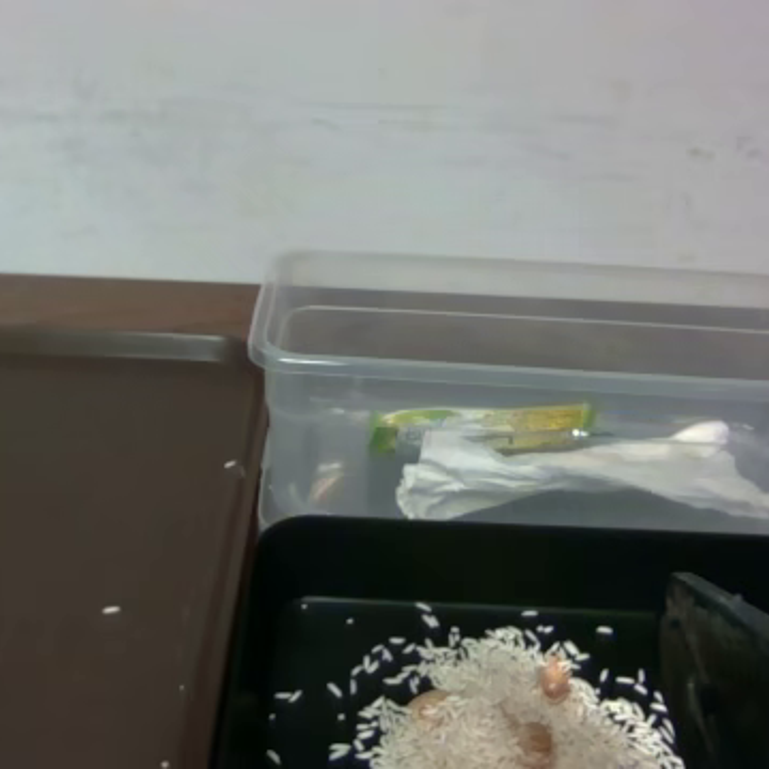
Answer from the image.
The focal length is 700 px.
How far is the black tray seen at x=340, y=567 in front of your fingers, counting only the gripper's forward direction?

It's 6.7 inches.

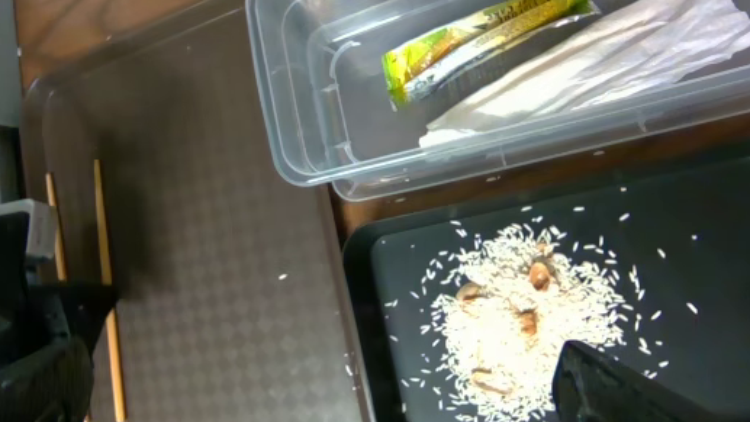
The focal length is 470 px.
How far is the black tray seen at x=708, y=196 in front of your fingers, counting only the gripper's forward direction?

It's 7.3 inches.

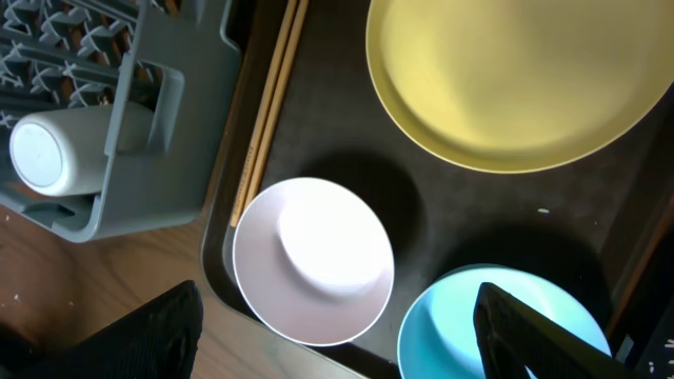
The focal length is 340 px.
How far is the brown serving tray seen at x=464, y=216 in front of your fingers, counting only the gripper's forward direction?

It's 5.8 inches.

